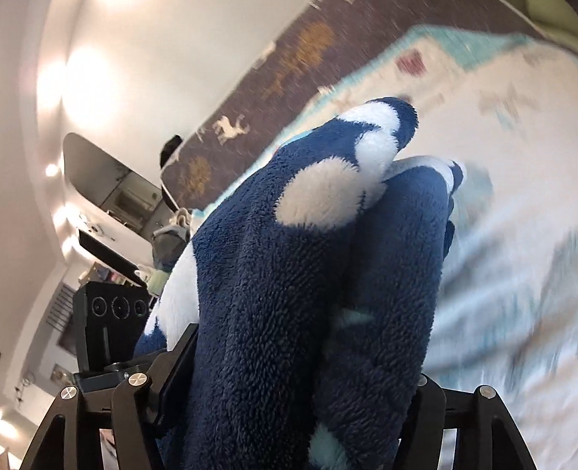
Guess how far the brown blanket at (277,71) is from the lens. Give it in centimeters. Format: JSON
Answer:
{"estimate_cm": 92}
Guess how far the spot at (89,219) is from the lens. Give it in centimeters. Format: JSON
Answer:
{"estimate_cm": 258}
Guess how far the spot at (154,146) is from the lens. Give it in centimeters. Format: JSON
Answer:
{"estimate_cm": 153}
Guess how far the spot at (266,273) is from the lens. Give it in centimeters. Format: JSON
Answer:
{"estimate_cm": 7}
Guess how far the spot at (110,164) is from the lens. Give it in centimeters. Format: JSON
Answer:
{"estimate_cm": 287}
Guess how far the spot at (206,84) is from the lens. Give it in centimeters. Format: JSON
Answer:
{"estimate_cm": 117}
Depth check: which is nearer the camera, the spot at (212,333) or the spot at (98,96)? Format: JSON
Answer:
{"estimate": "spot at (212,333)"}
